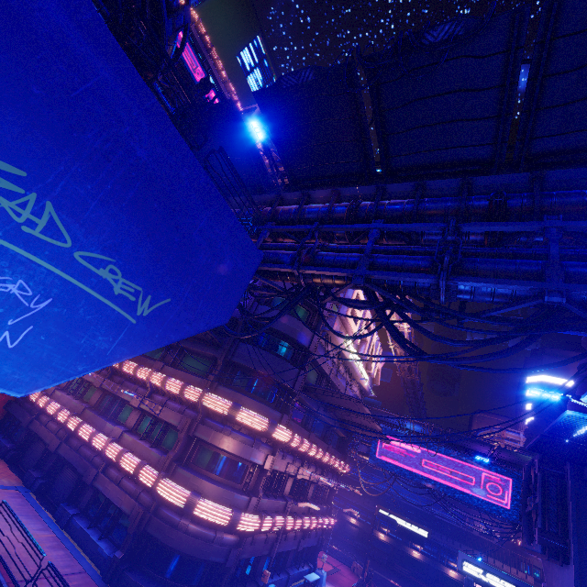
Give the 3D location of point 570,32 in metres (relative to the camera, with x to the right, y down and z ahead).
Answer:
(6.70, -6.30, 7.09)

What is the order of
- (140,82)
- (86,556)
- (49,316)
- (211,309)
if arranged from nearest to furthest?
(49,316) → (140,82) → (211,309) → (86,556)

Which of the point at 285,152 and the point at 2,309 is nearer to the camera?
the point at 2,309

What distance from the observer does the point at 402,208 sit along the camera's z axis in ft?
36.5

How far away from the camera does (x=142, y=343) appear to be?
6711 mm

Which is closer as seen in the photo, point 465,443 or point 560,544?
point 560,544

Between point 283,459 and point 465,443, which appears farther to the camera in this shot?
point 465,443

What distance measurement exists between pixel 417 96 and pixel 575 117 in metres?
4.37

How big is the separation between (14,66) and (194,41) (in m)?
56.5

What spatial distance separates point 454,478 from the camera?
30.2m

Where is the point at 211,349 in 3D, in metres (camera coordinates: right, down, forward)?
(-5.65, 3.88, 20.19)

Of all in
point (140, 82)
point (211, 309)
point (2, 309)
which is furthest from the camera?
point (211, 309)

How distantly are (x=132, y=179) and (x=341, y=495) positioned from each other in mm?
56882

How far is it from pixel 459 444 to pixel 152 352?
31.6m

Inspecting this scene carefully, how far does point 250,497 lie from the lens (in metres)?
16.5

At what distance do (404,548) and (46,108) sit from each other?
206 feet

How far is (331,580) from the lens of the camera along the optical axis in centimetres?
2739

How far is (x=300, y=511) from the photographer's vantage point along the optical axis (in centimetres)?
2272

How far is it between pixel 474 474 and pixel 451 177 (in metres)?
32.0

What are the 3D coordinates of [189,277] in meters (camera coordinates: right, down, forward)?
(-2.70, -0.42, 7.62)

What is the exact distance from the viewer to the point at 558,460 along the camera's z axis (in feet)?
45.7

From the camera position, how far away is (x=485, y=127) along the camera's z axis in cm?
935

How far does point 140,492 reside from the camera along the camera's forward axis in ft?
53.9
